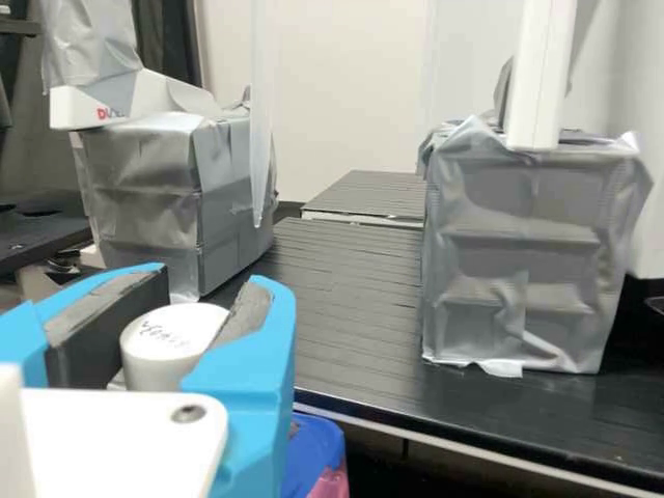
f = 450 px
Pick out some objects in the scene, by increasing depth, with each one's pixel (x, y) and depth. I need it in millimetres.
silver tape-wrapped box: [524, 254]; 210 mm
silver tape-wrapped box: [86, 42]; 266 mm
silver tape-wrapped box: [173, 189]; 277 mm

